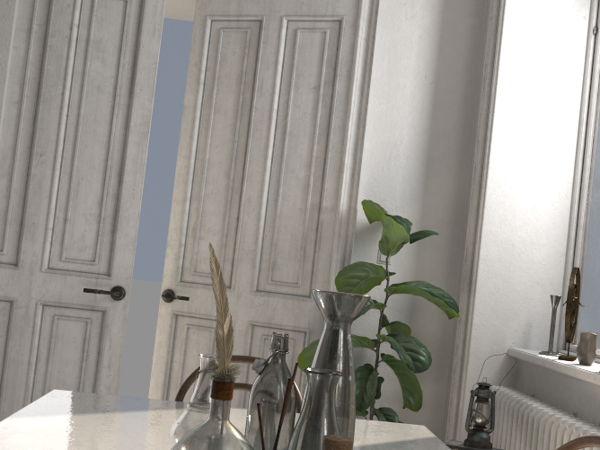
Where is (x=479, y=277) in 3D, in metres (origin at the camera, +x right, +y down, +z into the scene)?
(0.92, 0.27, 4.08)

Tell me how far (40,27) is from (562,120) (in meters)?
2.85

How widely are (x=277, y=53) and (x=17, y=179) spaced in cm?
161

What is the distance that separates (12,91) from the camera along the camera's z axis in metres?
4.39

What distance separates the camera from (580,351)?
11.1 ft

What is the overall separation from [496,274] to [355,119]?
1160 mm

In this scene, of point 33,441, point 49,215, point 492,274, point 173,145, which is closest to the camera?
point 33,441

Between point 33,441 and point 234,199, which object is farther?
point 234,199

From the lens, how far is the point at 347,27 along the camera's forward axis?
4521mm

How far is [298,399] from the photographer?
241 centimetres

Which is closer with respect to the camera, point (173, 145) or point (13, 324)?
point (13, 324)

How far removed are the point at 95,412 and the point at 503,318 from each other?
2.56 m

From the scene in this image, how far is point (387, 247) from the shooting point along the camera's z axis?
404 centimetres

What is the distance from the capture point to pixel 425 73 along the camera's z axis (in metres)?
4.50

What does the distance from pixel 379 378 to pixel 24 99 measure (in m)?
2.43

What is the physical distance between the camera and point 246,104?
185 inches

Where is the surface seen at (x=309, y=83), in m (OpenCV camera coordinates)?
(0.05, -0.81, 4.58)

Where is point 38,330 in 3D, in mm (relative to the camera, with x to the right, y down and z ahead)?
(-1409, 572, 4314)

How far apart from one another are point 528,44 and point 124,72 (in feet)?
7.16

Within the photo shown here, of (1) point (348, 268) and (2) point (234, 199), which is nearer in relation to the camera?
(1) point (348, 268)

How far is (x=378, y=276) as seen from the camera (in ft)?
13.5

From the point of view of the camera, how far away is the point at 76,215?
4373 mm

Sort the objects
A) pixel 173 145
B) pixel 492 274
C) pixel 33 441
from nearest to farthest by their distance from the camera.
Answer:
pixel 33 441
pixel 492 274
pixel 173 145
